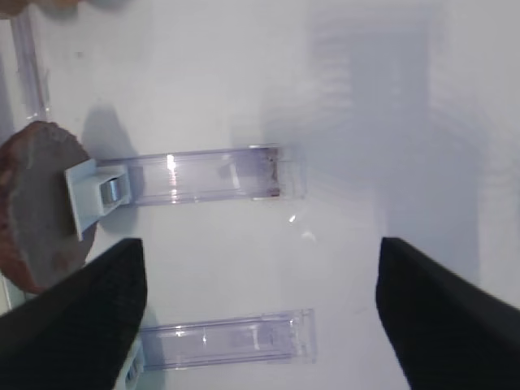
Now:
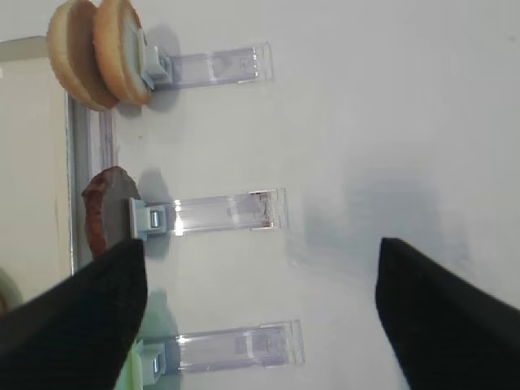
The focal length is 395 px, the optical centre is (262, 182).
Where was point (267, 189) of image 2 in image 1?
[277, 144]
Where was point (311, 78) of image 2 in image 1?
out of view
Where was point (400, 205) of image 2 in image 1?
[466, 169]
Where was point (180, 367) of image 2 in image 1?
[164, 363]
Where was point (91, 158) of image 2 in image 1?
[8, 90]
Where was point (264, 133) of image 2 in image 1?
[275, 55]
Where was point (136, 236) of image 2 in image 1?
[83, 224]
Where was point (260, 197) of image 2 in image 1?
[267, 153]
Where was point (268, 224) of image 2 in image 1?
[277, 192]
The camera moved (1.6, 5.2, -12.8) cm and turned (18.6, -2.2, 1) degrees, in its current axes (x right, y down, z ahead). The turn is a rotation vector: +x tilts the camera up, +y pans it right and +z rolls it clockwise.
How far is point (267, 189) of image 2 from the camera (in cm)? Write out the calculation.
In image 1: (277, 144)
Lens distortion: small
Without the rotation = (277, 144) rotated by (-18.6, 2.2, -1) degrees = (293, 274)
Disparity in y = 274 − 189 = 85 px
Pixels from centre = 274 − 182 = 92 px
Depth = (focal length × move down − pixels from centre × move ahead) ÷ disparity = (395 × 5.2 − 92 × (-12.8)) ÷ 85 = (2054 − (-1177.6)) ÷ 85 = 3231.6 ÷ 85 = 38.0 cm
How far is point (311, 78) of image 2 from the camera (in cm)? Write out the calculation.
In image 1: out of view, so can't triangulate
Estimated depth ≈ 39.4 cm
